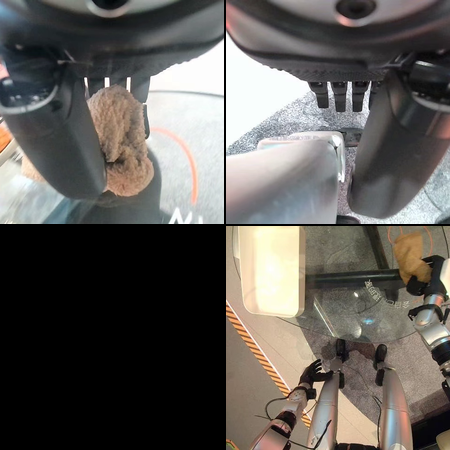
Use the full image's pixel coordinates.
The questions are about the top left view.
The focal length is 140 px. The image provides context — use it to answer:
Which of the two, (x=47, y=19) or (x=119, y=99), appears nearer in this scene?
(x=47, y=19)

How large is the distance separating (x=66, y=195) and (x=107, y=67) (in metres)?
0.065

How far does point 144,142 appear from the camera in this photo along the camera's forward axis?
0.085 m

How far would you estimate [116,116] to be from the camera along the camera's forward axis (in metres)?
0.077

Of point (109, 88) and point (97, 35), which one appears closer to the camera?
point (97, 35)

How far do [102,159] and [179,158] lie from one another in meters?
0.139

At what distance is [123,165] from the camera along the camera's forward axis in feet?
0.255

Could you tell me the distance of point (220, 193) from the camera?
0.136 metres

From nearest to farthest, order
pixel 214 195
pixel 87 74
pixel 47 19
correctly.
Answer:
pixel 47 19
pixel 87 74
pixel 214 195

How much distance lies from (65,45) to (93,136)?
1.49 inches

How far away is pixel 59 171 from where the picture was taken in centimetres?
6.0

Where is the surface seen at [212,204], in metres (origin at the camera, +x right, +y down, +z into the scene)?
(0.092, 0.085, 0.132)

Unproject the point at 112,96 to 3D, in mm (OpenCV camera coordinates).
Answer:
(0, -8, 78)

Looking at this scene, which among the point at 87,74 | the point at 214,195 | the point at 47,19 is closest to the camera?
the point at 47,19

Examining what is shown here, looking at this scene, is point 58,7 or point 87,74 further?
point 87,74

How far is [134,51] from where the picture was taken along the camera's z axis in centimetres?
5.3

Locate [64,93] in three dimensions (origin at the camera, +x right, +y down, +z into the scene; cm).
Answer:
(-1.6, -0.6, 4.7)

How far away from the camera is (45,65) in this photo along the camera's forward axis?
1.84 inches

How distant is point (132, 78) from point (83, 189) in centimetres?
7.0

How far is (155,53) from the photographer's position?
5.5 centimetres

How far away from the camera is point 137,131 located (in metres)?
0.083

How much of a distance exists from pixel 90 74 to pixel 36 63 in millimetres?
24

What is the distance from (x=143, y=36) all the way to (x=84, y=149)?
4.7 centimetres
